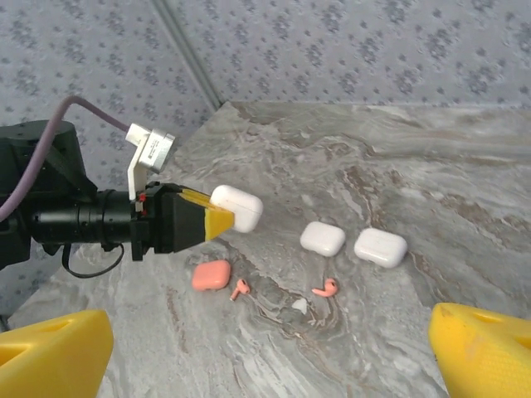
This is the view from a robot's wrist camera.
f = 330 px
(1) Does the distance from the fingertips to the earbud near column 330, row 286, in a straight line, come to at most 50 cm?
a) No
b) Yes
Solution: b
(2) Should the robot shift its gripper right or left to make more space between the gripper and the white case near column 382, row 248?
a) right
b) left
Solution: b
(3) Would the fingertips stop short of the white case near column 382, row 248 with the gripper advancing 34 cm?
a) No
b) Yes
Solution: a
